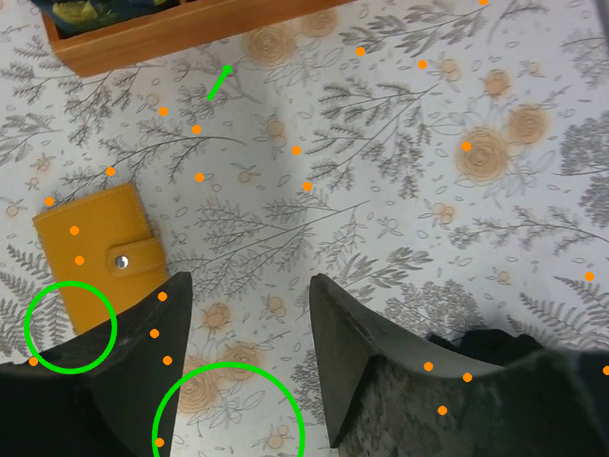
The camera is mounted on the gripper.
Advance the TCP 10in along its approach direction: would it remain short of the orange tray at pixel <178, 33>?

No.

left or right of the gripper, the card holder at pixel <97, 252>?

left

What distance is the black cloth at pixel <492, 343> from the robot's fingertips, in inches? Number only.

9.1

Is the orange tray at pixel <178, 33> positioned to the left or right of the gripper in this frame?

left

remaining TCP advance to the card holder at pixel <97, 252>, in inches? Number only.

3.7

